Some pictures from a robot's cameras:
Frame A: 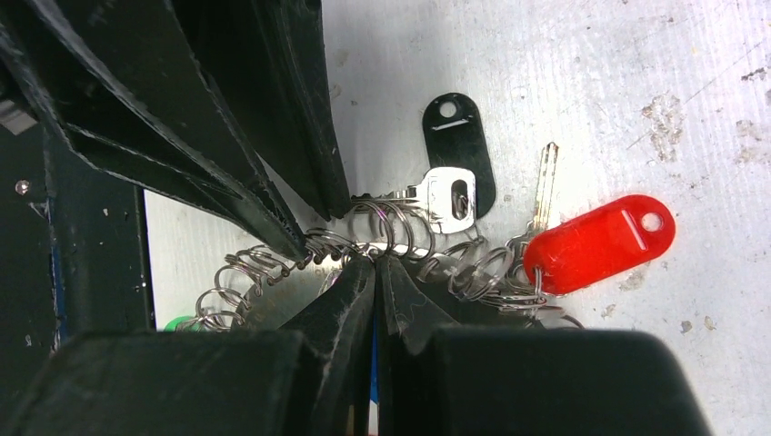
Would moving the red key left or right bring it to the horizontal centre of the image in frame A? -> Left.
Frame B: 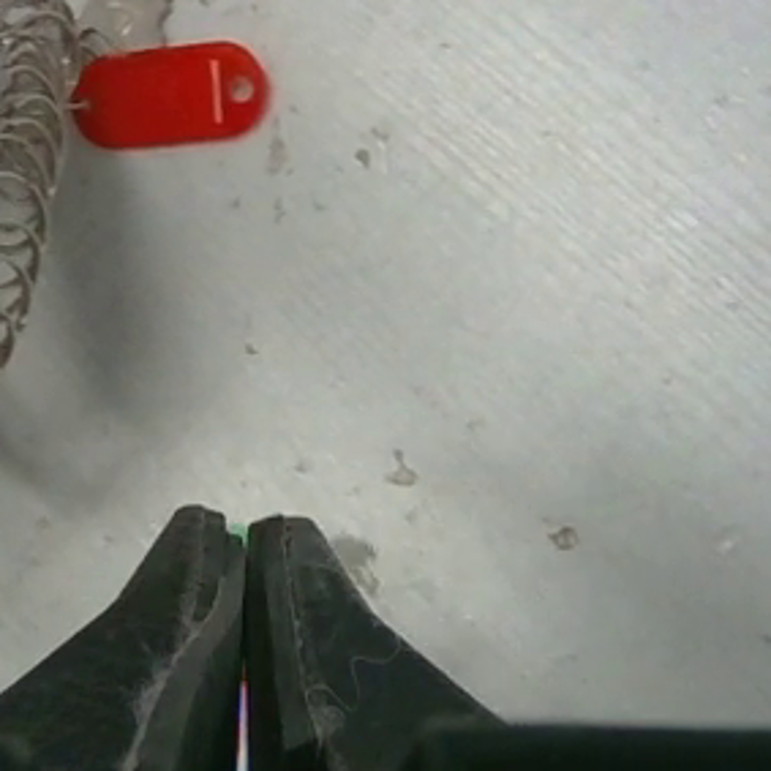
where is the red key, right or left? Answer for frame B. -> Left.
